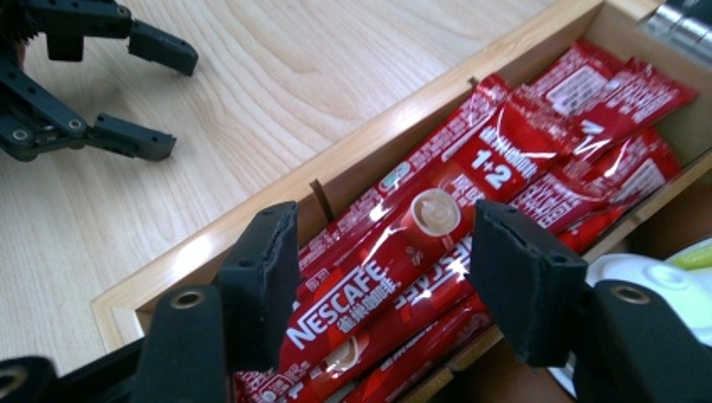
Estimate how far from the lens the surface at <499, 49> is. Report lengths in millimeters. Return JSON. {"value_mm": 139}
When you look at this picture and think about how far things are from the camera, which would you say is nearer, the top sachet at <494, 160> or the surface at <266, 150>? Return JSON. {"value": "top sachet at <494, 160>"}
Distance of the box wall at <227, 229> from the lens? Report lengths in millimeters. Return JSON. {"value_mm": 119}
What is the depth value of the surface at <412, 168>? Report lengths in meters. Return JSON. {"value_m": 0.130}
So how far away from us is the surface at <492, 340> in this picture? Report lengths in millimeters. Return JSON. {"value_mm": 104}
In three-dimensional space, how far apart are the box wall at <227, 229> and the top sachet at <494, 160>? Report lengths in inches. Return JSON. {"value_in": 3.5}
